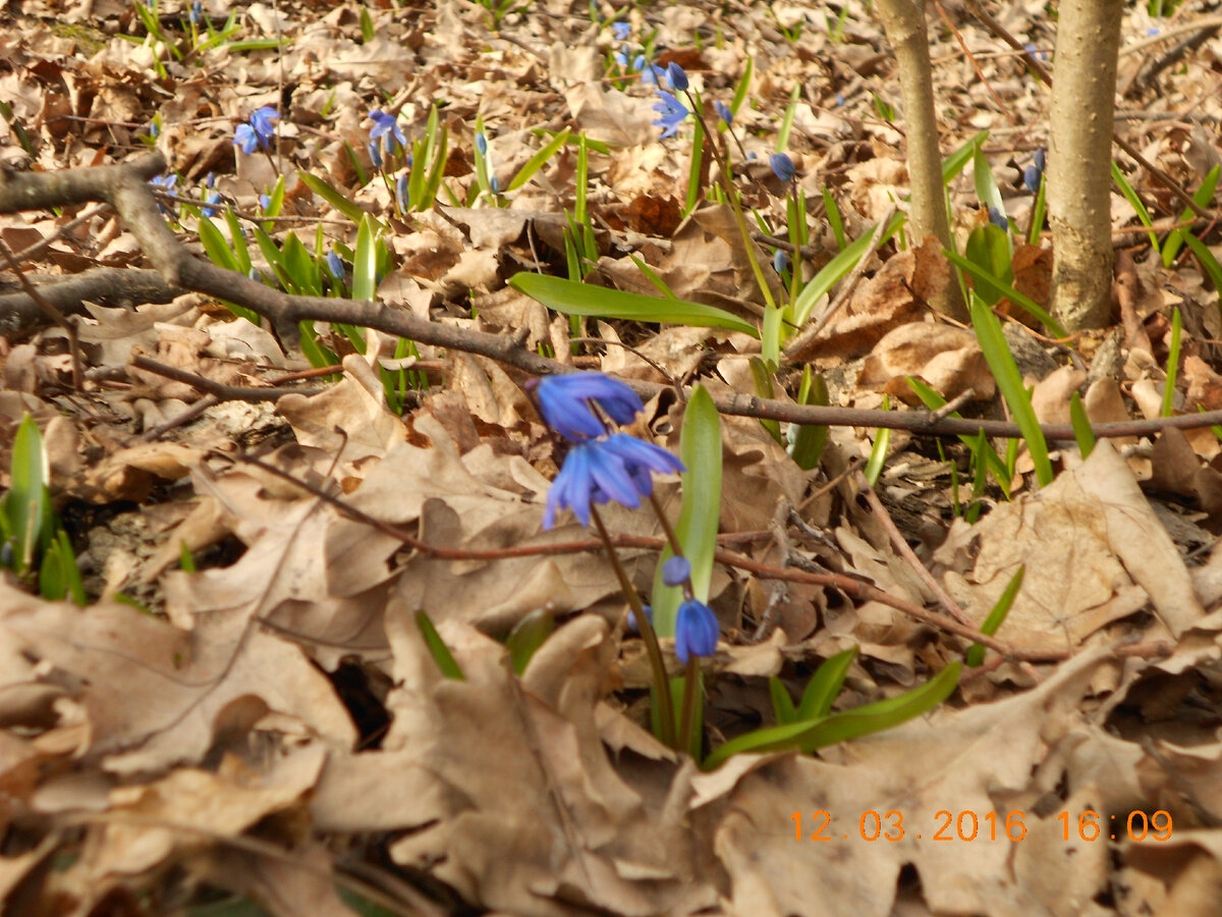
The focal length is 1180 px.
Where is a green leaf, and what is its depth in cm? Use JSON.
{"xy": [695, 507], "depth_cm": 31.2}
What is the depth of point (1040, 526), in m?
0.373
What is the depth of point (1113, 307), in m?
0.540
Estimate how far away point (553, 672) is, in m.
0.274
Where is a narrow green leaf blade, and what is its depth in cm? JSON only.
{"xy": [622, 304], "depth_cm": 44.7}
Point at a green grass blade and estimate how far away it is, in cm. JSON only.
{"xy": [843, 720], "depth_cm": 27.8}
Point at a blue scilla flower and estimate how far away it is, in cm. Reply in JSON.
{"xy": [605, 476], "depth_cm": 24.1}
